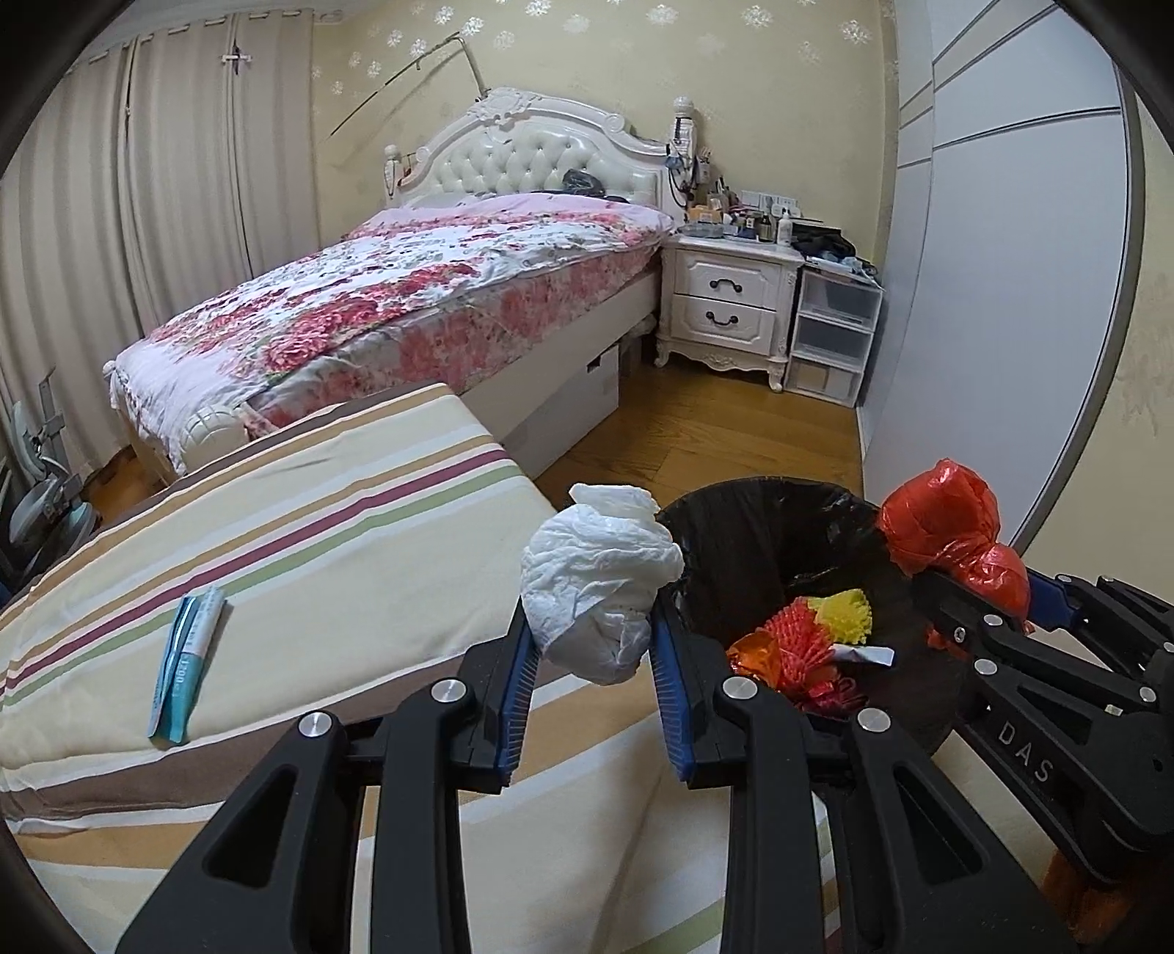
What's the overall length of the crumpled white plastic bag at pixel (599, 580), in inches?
From one end to the other, the crumpled white plastic bag at pixel (599, 580) is roughly 1.9 in.

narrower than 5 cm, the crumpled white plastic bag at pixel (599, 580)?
yes

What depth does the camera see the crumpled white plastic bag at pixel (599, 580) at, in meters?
The camera is separated from the crumpled white plastic bag at pixel (599, 580) by 0.099 m.

